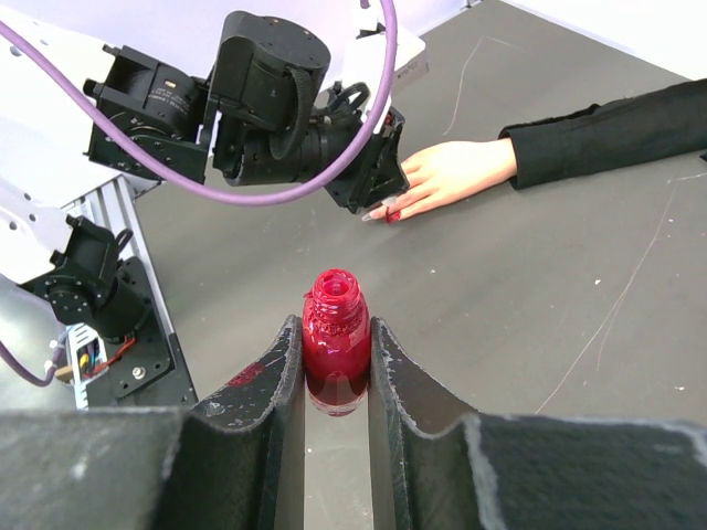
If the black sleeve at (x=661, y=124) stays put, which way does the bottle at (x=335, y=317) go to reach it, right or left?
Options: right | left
right
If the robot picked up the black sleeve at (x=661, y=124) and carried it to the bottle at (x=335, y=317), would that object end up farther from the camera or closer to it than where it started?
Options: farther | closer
closer
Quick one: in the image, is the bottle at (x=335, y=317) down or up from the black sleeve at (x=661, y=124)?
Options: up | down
down
